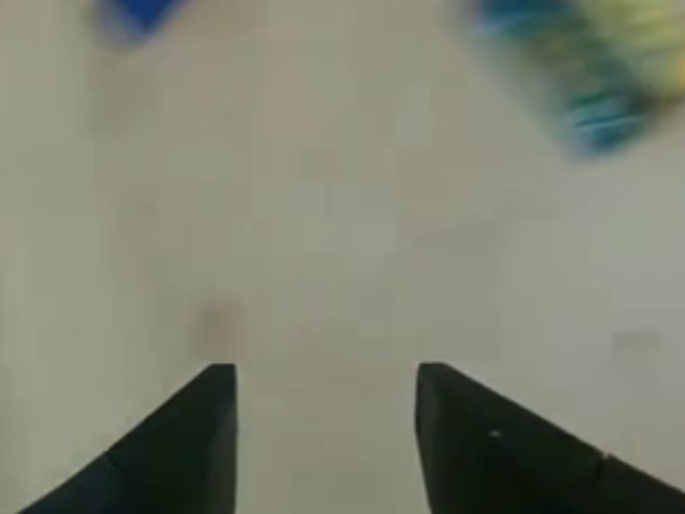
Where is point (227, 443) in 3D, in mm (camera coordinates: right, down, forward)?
(-14, 22, 85)

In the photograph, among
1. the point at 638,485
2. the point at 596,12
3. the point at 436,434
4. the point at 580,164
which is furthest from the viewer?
the point at 580,164

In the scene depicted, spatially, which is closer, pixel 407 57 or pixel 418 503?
pixel 418 503

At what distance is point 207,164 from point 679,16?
0.150 meters

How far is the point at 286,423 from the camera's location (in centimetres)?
23.0

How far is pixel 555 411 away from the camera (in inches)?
9.10

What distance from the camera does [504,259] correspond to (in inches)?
9.43

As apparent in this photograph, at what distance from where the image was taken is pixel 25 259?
23.9 centimetres

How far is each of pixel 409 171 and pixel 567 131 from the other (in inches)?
2.06

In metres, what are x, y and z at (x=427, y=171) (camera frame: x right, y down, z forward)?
(0.027, -0.028, 0.245)

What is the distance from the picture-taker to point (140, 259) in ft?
0.783

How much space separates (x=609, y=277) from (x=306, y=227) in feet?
0.316

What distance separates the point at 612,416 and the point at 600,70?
10.5 cm

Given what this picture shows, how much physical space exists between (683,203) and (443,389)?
17.7cm

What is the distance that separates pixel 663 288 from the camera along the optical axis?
23.8 centimetres

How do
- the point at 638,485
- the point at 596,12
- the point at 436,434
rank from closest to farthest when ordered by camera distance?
1. the point at 638,485
2. the point at 436,434
3. the point at 596,12

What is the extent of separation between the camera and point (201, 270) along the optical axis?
0.238 meters

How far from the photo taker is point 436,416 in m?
0.097

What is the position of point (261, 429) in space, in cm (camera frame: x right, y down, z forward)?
(-2.6, 5.5, 22.9)

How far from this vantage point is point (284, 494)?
0.225 meters

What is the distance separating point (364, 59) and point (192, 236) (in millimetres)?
84

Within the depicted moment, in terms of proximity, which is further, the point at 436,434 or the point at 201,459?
the point at 436,434
